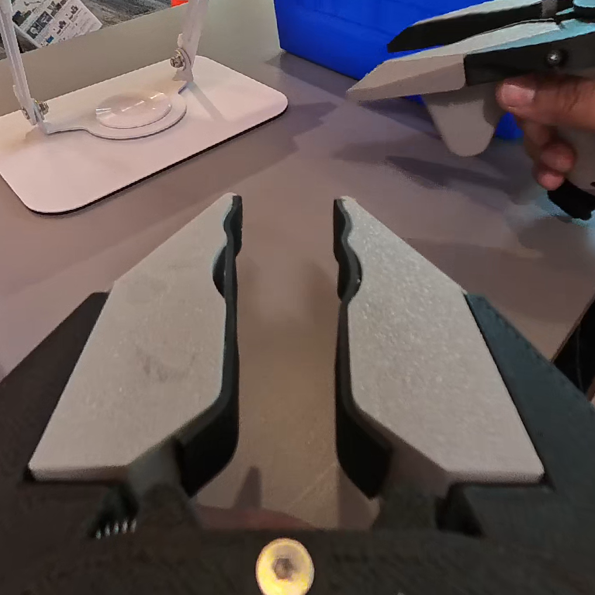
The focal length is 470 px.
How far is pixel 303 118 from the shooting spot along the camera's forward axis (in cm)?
37.5

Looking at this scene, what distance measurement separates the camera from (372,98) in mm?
242

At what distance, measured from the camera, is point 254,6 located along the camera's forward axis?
0.56 metres

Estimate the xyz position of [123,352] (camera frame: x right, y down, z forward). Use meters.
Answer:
(-0.030, 0.009, 0.082)

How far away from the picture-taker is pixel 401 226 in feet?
0.95

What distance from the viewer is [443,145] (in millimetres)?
345

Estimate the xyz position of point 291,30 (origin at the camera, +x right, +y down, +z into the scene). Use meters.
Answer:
(-0.006, -0.266, 0.434)

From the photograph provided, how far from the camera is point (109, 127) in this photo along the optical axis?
0.36 metres

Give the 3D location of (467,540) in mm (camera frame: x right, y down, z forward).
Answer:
(19, 26, 56)

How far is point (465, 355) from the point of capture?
8.3cm

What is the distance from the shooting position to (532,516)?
0.205 ft

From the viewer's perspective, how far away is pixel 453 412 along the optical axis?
7.4 cm
